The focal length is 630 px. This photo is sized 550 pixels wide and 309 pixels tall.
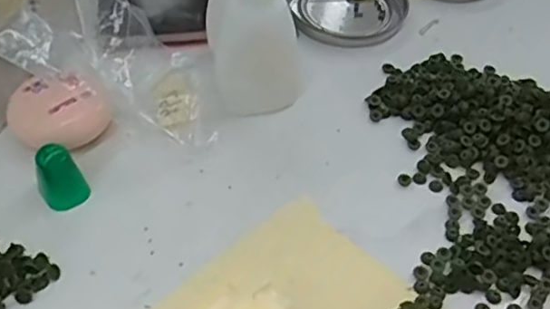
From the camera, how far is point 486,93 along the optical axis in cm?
34.4

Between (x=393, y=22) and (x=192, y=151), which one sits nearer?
(x=192, y=151)

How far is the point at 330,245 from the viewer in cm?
29.9

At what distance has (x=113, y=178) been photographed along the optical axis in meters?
0.319

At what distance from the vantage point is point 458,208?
31.2cm

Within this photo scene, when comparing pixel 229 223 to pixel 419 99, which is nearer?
pixel 229 223

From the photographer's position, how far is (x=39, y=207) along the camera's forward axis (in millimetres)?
309

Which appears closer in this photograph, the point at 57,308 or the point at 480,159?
the point at 57,308

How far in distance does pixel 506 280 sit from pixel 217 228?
0.138m

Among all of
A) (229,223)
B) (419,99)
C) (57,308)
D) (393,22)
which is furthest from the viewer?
(393,22)

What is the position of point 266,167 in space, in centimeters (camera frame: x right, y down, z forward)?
(-0.4, 0.7, 32.8)

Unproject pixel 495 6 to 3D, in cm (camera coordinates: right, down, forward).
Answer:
(16.7, -11.2, 47.3)

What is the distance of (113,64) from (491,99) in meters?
0.202

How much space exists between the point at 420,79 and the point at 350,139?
0.210ft

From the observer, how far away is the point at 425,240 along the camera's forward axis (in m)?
0.301

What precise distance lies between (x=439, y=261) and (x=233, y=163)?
115mm

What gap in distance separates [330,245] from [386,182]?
50 millimetres

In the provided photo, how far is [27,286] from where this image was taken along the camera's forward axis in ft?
0.915

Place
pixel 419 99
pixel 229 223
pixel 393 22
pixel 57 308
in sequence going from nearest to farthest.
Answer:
1. pixel 57 308
2. pixel 229 223
3. pixel 419 99
4. pixel 393 22

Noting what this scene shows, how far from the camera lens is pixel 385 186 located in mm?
323

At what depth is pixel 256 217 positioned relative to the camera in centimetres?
31.0

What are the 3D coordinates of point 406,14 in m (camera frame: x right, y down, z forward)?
(0.086, -0.091, 0.412)

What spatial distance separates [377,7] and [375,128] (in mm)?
110
